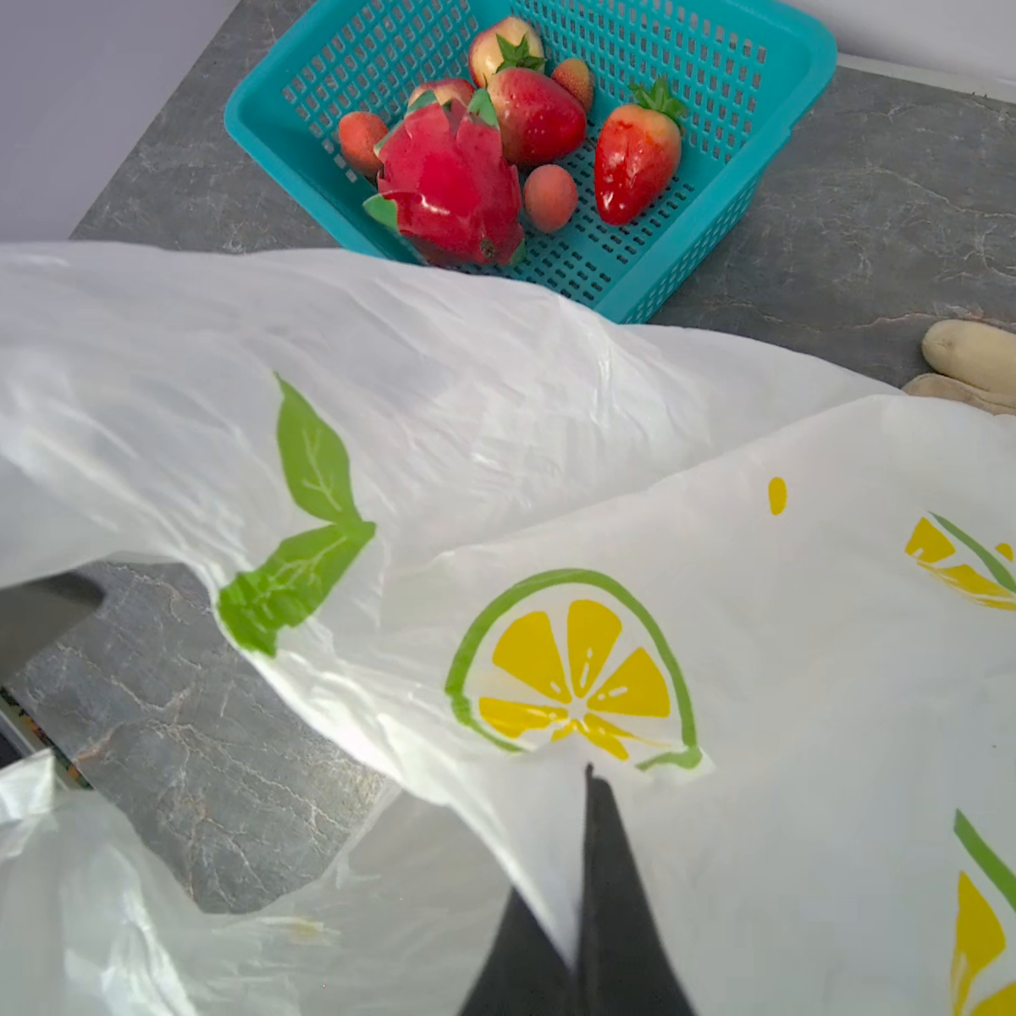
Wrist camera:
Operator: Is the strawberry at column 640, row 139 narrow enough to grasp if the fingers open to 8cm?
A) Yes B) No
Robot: A
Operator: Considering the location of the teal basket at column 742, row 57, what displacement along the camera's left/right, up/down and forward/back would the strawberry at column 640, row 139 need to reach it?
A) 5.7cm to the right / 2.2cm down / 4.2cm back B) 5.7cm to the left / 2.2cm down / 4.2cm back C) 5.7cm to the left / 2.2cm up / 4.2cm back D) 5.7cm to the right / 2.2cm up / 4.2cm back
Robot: D
